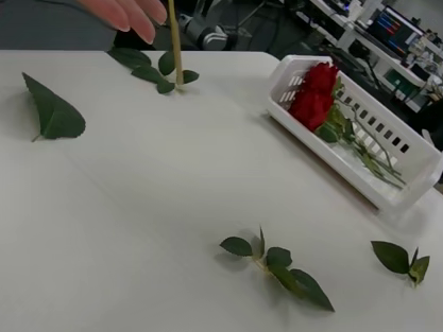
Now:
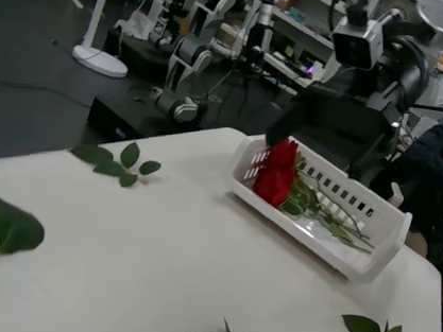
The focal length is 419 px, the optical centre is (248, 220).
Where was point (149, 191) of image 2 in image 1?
[186, 101]
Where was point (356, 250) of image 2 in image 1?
[387, 185]
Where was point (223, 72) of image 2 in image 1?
[255, 4]
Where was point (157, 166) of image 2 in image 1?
[195, 76]
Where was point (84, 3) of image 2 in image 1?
out of view
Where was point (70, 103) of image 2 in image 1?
[96, 24]
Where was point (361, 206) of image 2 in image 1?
[396, 141]
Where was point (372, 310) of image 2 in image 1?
[401, 239]
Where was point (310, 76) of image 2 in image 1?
[347, 14]
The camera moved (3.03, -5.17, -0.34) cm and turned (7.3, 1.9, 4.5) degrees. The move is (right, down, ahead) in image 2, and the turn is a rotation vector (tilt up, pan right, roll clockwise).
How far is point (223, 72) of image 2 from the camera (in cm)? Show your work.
Same point in image 1: (255, 4)
Lens distortion: small
With the camera's turn undone = (255, 4) rotated by (-7.3, -1.9, -4.5) degrees = (227, 68)
Parallax in x = 227 − 223 = 4 px, too small to triangulate
Depth by eye ≈ 453.9 cm
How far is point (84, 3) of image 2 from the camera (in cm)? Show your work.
Same point in image 1: out of view, so can't triangulate
Depth by eye ≈ 479.1 cm
